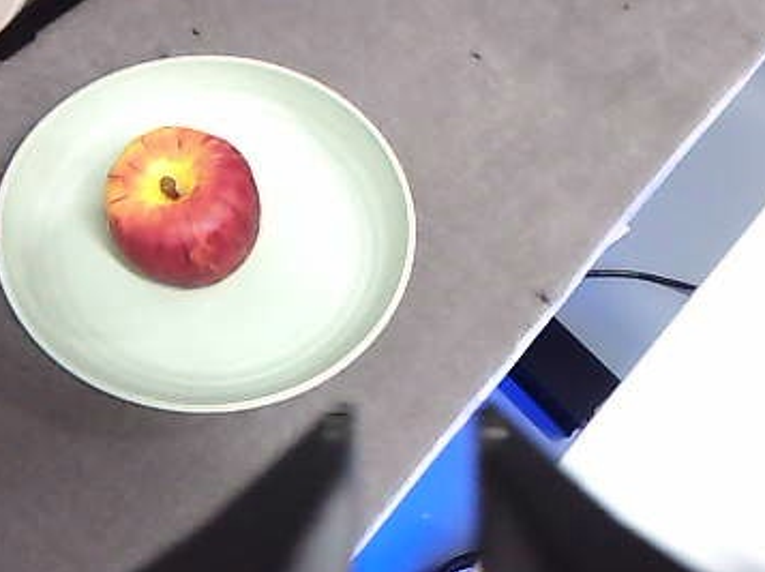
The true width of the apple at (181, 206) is 67 mm.
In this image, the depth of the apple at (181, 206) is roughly 432 mm.
